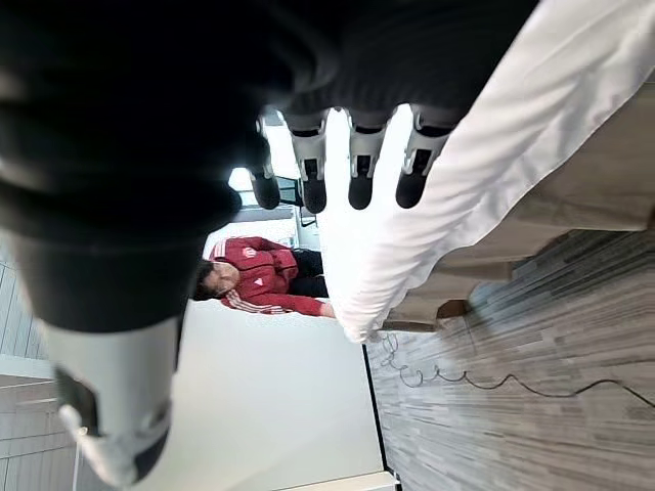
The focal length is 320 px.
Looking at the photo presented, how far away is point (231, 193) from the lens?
0.226 ft

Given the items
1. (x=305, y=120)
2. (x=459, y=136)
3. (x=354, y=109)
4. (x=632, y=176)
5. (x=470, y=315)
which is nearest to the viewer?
(x=354, y=109)

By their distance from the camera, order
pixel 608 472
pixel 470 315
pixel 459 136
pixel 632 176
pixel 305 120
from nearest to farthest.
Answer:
1. pixel 305 120
2. pixel 459 136
3. pixel 632 176
4. pixel 608 472
5. pixel 470 315

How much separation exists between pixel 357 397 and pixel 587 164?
2548mm

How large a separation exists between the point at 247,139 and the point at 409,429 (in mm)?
2195

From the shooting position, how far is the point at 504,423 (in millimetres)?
1084

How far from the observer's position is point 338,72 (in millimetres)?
73

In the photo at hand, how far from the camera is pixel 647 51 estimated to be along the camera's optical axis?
19.3cm

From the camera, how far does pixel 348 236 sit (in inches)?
24.76

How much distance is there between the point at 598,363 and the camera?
2.431 ft

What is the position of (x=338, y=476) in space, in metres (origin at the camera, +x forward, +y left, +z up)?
(2.409, -0.193, -1.594)

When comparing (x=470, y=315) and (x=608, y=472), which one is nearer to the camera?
(x=608, y=472)

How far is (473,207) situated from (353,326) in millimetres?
627

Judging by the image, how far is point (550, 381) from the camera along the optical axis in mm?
881

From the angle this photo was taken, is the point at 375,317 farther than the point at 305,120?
Yes

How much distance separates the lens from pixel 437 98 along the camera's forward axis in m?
0.082

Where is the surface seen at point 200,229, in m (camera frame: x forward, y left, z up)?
(0.064, 0.022, 0.006)

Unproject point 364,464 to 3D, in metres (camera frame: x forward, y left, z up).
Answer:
(2.437, -0.395, -1.528)

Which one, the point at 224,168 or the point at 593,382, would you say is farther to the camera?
the point at 593,382

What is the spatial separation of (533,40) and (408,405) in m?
2.002

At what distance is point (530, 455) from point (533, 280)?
1.776 ft

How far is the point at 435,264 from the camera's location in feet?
2.014

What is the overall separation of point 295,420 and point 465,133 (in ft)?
8.643
